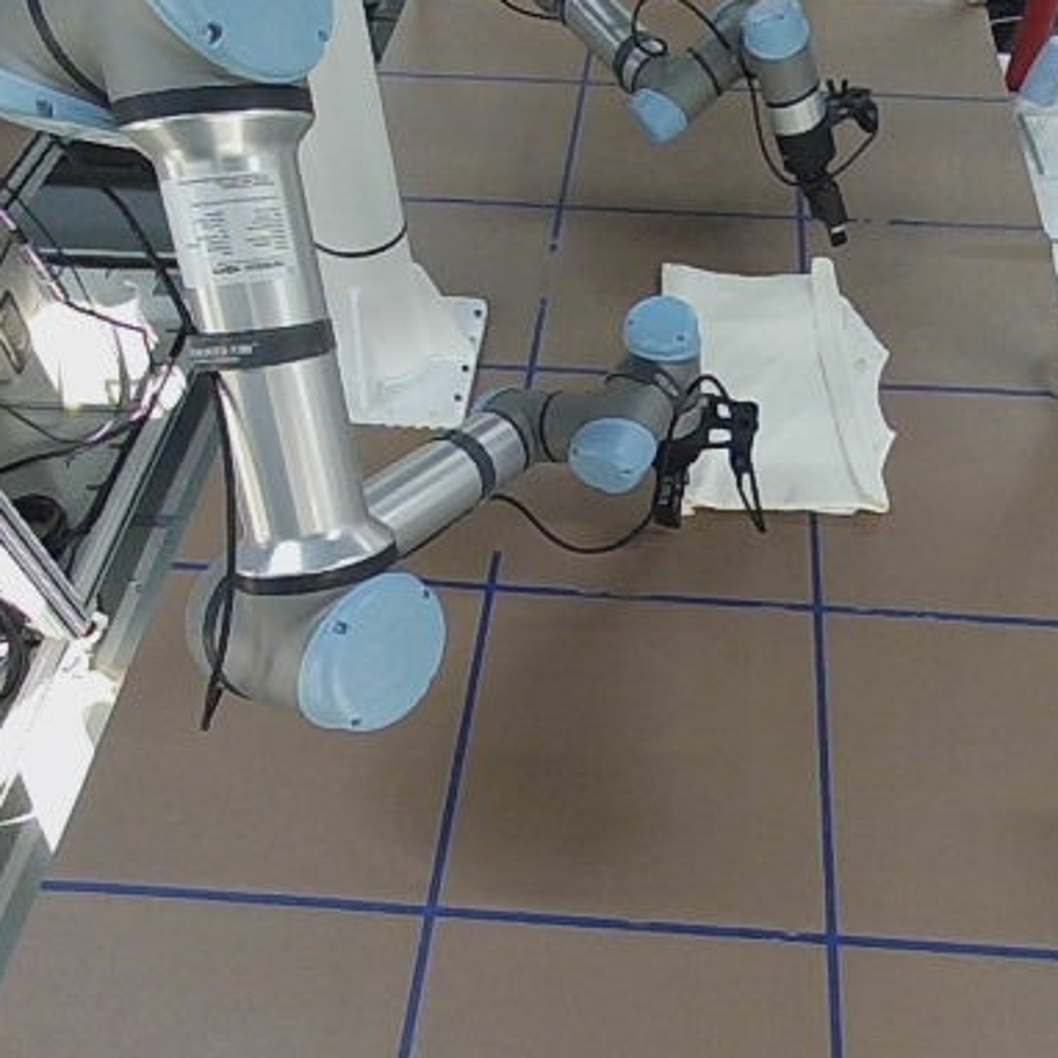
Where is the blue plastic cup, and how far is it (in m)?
(1042, 84), 1.969 m
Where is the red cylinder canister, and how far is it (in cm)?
(1039, 15), 200.6 cm
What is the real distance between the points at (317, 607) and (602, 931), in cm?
48.2
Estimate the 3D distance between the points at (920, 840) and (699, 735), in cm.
25.7
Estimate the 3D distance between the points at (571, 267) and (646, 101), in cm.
30.1
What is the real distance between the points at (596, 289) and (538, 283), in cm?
9.1
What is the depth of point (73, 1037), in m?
0.951
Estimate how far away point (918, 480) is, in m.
1.357
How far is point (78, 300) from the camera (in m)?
1.980
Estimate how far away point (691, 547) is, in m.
1.289
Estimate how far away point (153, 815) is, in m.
1.074
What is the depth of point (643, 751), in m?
1.119
